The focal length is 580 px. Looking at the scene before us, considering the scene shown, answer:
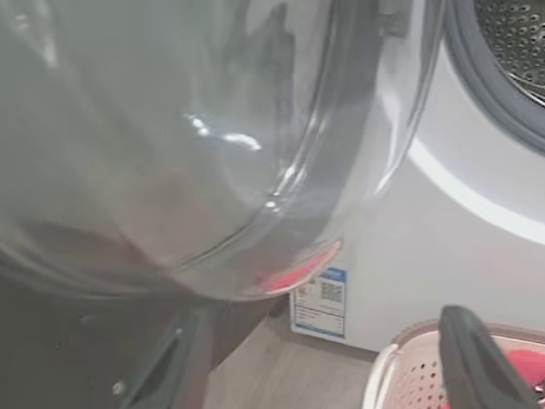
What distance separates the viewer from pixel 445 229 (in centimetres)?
57.7

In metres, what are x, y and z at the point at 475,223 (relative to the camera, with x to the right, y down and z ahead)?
(0.203, 0.018, 0.560)

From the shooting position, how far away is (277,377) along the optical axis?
0.732 meters

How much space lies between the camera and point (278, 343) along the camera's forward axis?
2.585 feet

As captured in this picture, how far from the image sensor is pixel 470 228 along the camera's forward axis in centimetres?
56.3

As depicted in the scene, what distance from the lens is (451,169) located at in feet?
1.839

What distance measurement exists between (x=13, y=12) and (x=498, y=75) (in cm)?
40.0

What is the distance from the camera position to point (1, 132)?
0.791ft

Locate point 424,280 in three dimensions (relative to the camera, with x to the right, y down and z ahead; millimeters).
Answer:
(169, 82, 620)

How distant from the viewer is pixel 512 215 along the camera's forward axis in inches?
21.72

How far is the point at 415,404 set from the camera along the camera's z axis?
0.572m

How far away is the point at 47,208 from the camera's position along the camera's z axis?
260 mm

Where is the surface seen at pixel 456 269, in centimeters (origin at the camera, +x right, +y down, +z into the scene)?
(19.6, 6.8, 59.4)
